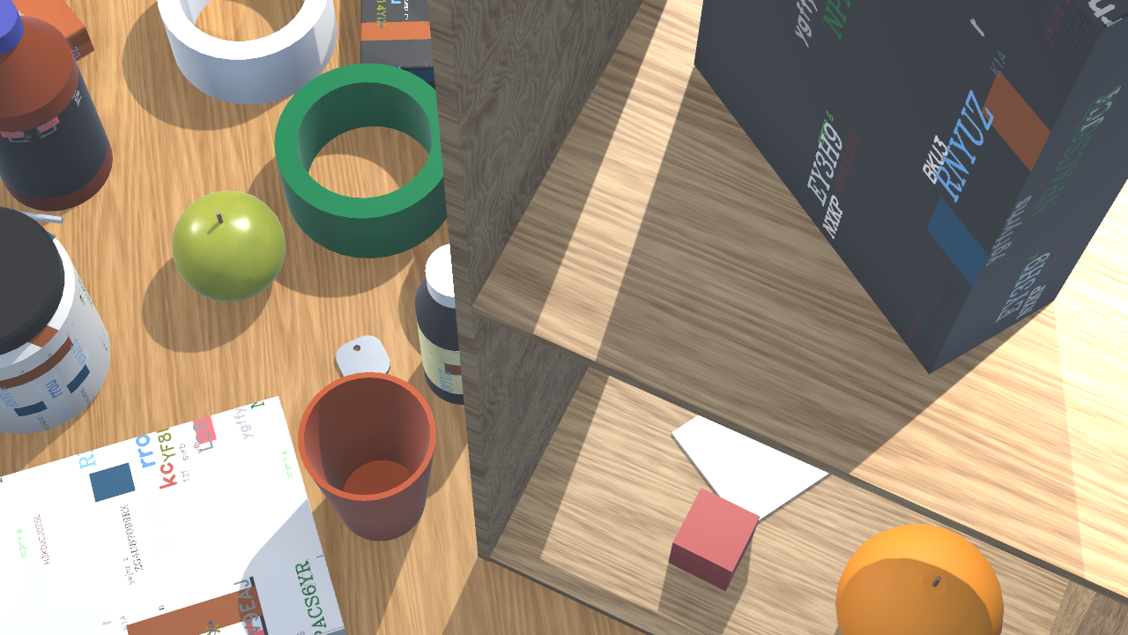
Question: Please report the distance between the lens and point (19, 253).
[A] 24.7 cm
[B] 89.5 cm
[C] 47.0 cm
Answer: B

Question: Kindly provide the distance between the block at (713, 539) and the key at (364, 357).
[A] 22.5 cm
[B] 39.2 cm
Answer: A

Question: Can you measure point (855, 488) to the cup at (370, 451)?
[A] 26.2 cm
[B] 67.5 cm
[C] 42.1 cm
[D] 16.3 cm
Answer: A

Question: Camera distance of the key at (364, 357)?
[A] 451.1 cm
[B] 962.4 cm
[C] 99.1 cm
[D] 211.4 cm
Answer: C

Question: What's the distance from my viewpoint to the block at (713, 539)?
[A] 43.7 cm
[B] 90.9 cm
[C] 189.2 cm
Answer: B

